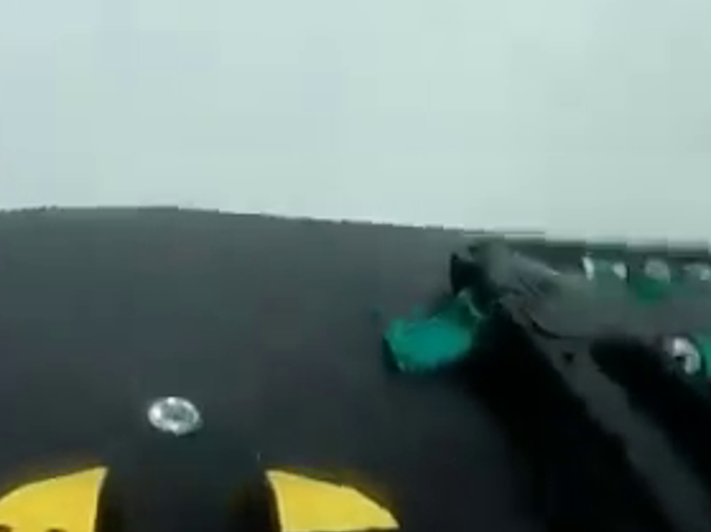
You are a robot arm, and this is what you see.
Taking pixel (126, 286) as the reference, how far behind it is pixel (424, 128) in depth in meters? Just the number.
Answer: 0.224
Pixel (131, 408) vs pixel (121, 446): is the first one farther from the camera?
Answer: Yes.
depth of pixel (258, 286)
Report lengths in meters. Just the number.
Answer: 0.296
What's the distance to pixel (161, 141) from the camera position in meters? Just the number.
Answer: 0.467
